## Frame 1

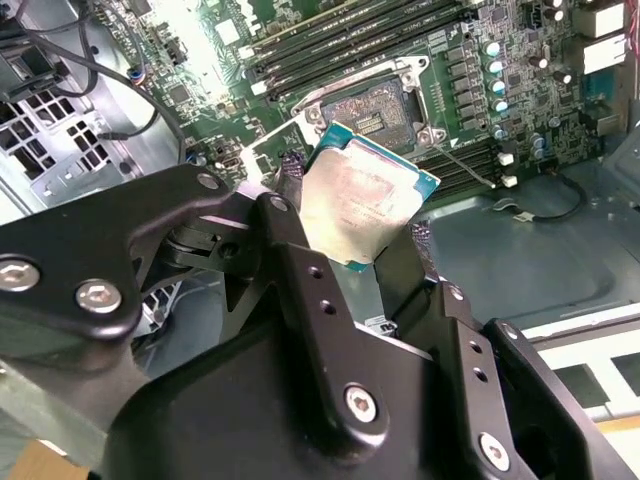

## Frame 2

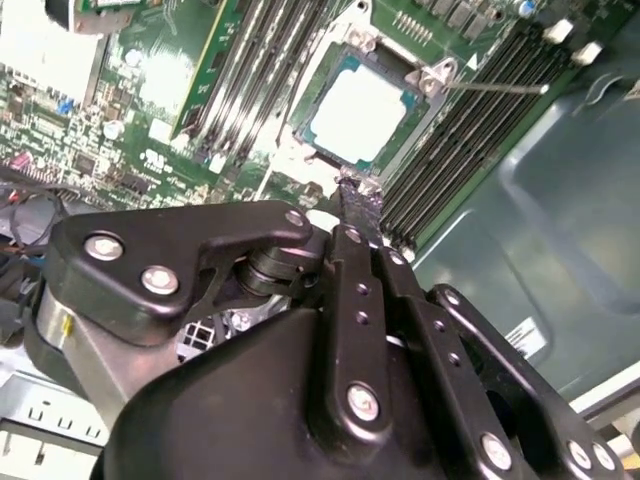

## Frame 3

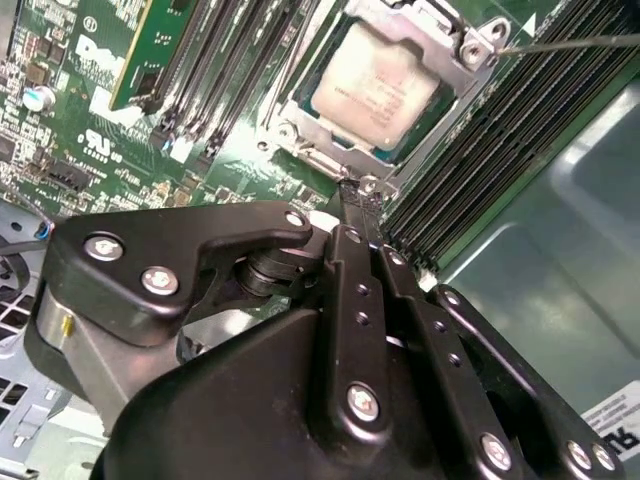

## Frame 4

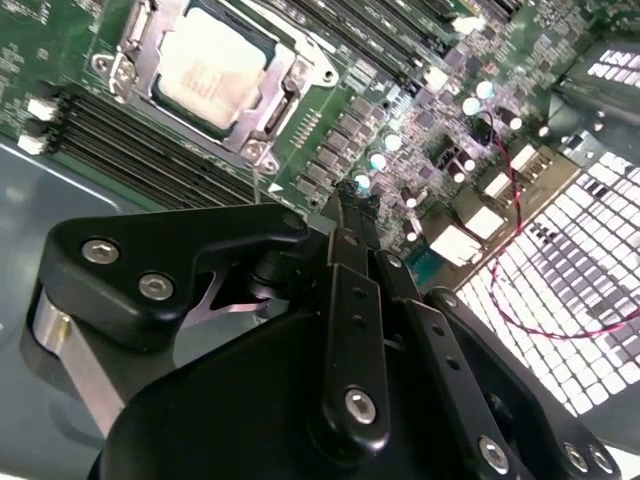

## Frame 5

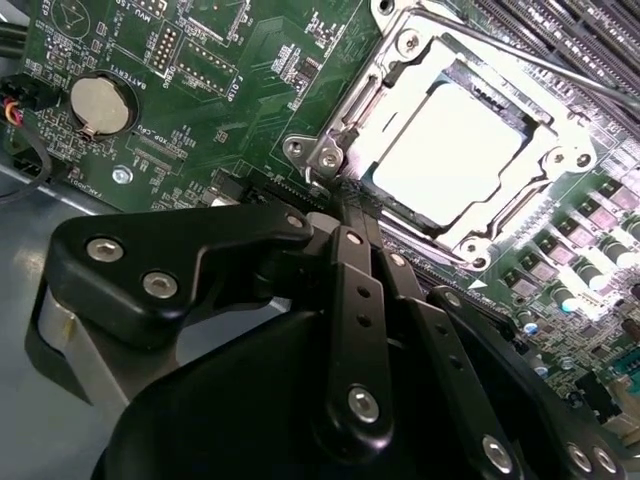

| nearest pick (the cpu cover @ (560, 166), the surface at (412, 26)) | The surface at (412, 26) |
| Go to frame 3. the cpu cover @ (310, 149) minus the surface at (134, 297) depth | 11 centimetres |
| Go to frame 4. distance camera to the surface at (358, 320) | 8 centimetres |
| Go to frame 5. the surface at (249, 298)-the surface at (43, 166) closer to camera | The surface at (249, 298) |
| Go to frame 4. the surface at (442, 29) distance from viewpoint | 18 centimetres |
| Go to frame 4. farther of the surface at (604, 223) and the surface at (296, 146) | The surface at (296, 146) |
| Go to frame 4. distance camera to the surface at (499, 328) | 18 centimetres |
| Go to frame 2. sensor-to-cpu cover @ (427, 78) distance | 21 centimetres |
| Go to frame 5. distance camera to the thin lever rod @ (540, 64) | 13 centimetres |
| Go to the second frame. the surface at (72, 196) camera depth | 26 centimetres |
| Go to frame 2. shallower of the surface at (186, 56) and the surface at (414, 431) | The surface at (414, 431) |
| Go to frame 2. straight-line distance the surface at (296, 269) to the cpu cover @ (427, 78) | 15 centimetres |
